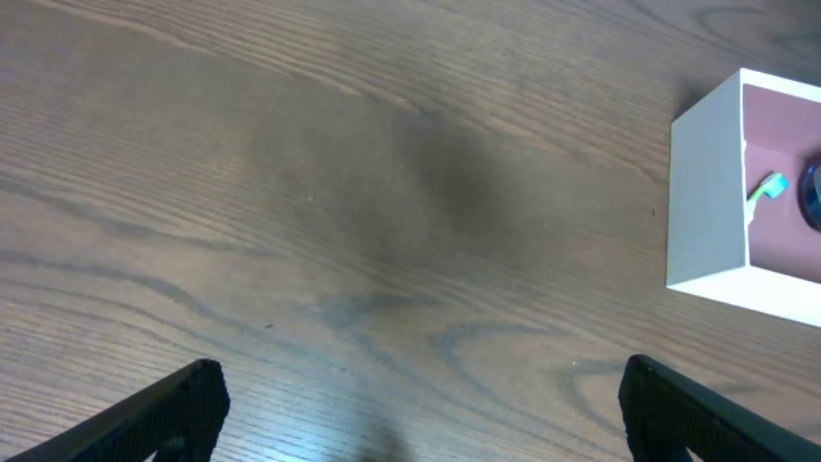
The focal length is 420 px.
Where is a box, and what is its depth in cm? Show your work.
Location: (774, 116)
Edges: (744, 69), (744, 307)
Apparent size = 307 − 69 = 238 px
True size ≈ 21.6 cm
Depth = focal length × true size ÷ apparent size = 420 × 21.6 ÷ 238 = 38.1 cm
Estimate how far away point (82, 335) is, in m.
0.33
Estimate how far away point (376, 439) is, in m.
0.33
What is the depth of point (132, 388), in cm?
32.2
